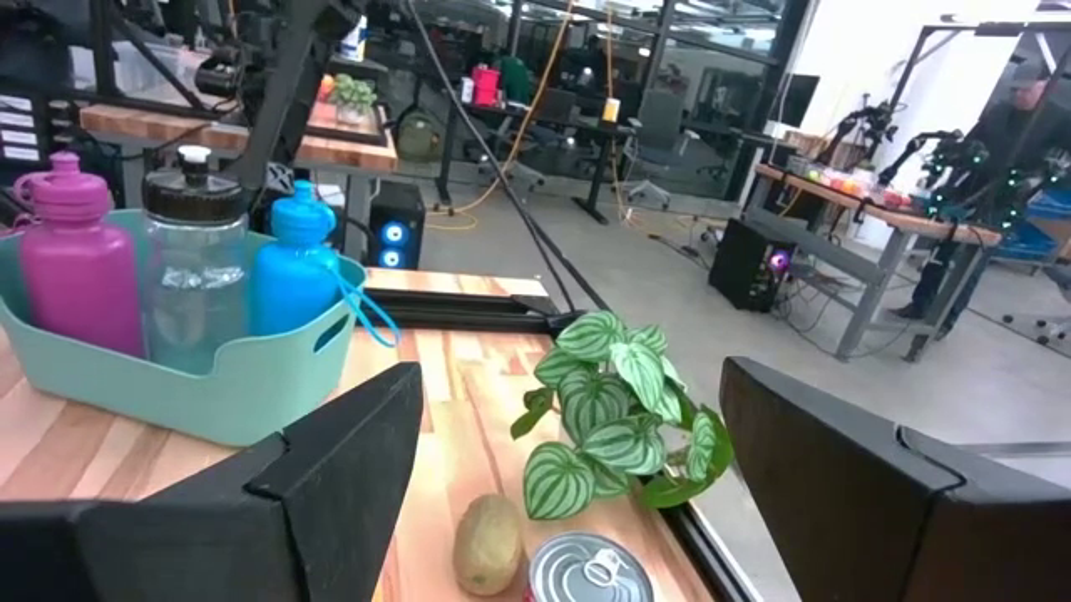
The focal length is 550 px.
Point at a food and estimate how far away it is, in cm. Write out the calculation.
Position in the image: (489, 549)
Endpoints: (454, 545), (521, 545)
Apparent size = 521 - 454 = 67 px
Physical size ~ 4.6 cm
Depth = focal length * physical size / apparent size = 550 * 4.6 / 67 = 37.8 cm
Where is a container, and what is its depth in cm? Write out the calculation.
Position in the image: (586, 569)
Endpoints: (529, 566), (640, 566)
Apparent size = 640 - 529 = 111 px
Physical size ~ 8.0 cm
Depth = focal length * physical size / apparent size = 550 * 8.0 / 111 = 39.6 cm
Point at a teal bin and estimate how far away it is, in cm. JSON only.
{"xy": [276, 373], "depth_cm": 42.0}
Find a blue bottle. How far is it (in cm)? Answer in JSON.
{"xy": [295, 266], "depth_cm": 46.6}
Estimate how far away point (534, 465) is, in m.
0.419
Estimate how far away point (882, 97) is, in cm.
366.9
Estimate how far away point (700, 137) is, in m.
5.318
